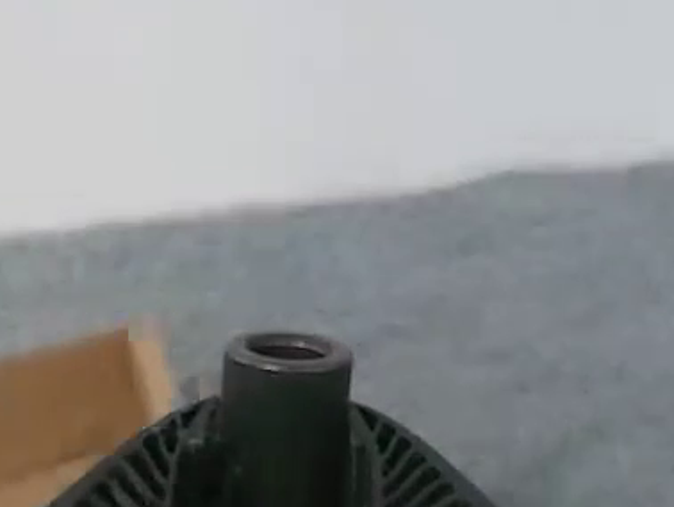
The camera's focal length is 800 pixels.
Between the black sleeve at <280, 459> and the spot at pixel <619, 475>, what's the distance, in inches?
That's roughly 4.8 inches.
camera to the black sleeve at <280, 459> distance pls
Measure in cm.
11.2 centimetres.
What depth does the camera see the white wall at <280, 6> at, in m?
It's about 0.298 metres away.
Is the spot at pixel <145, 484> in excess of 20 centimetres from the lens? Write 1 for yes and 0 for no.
0
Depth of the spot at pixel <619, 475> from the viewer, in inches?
Roughly 7.9 inches.
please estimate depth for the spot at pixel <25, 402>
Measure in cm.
About 20.7 centimetres from the camera.
